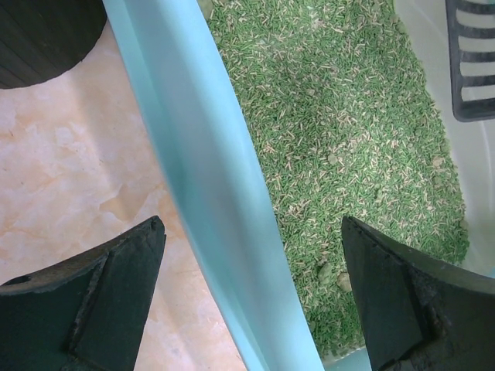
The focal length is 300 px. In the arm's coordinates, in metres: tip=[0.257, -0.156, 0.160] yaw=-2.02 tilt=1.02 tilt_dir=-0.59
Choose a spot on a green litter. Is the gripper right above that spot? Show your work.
Green litter: pixel (343, 119)
Where the gripper would land: (253, 224)
Offset right in the picture ≈ 0.112 m
Offset up in the picture ≈ 0.102 m
Picture right, in the arm's axes = (cos(yaw), sin(yaw)) = (cos(-2.02), sin(-2.02)) = (-0.434, -0.901)
Picture up, in the arm's axes = (-sin(yaw), cos(yaw)) = (0.901, -0.434)
Move = offset right × picture right + offset up × picture up = 0.112 × (-0.434, -0.901) + 0.102 × (0.901, -0.434) = (0.043, -0.145) m
New position = tip + move = (0.257, -0.156) + (0.043, -0.145) = (0.300, -0.301) m
Distance to move = √(0.043² + (-0.145)²) = 0.151 m
Lined up (within 0.02 m)? 0.151 ≥ 0.02, so no
